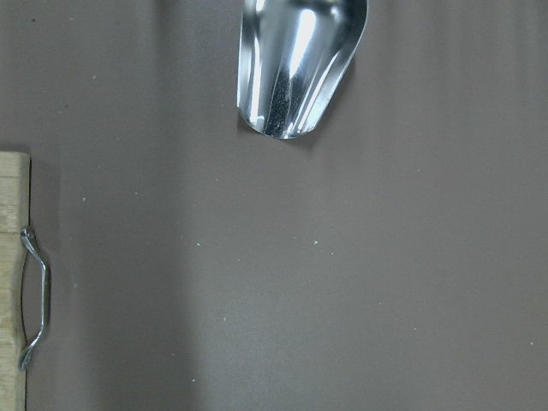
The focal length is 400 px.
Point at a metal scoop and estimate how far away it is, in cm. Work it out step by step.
Location: (300, 69)
Edge pixels: (238, 67), (346, 70)
Span in the image = sqrt((346 - 238)^2 + (70 - 67)^2) = 108 px
Real span ≈ 8.8 cm
Depth = focal length * real span / span in the image = 400 * 8.8 / 108 = 32.6 cm
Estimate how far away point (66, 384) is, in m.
0.338
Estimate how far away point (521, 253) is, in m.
0.366
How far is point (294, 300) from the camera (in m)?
0.351
